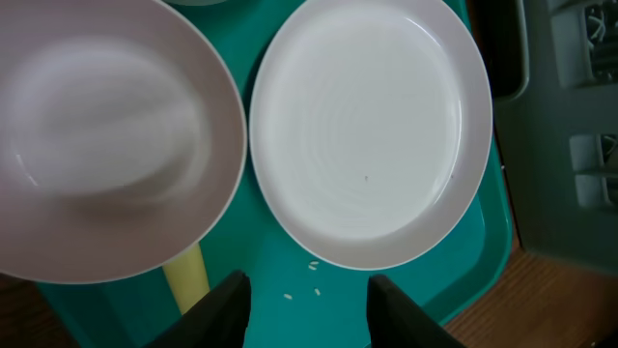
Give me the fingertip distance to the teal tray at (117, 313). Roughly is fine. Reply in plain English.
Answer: Measured at the fingertips, my distance to the teal tray at (117, 313) is 14cm.
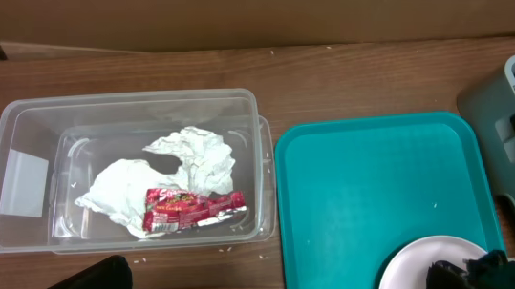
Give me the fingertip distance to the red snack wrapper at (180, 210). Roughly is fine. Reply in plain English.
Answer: Measured at the fingertips, my distance to the red snack wrapper at (180, 210) is 35cm.
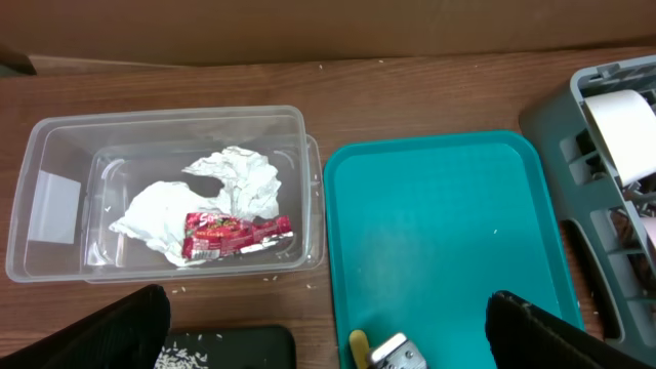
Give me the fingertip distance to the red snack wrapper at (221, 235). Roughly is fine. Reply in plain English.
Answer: Measured at the fingertips, my distance to the red snack wrapper at (221, 235) is 35cm.
